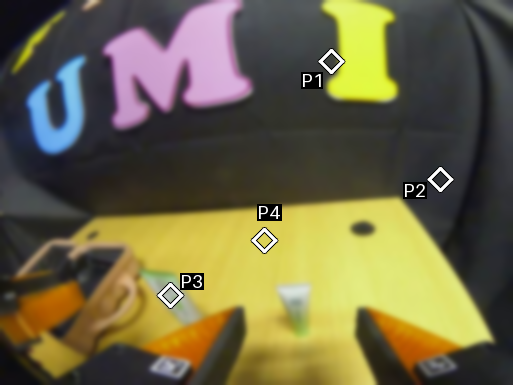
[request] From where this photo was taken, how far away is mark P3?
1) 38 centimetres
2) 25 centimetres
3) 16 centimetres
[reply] 2)
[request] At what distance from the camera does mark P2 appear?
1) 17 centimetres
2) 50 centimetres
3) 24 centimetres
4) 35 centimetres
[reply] 2)
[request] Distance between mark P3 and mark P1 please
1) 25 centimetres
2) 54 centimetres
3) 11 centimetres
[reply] 2)
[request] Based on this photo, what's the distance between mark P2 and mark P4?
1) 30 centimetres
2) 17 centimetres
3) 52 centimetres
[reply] 3)
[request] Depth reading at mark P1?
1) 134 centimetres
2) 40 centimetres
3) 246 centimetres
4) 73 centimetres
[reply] 2)
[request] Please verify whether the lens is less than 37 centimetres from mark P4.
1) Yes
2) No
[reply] 2)
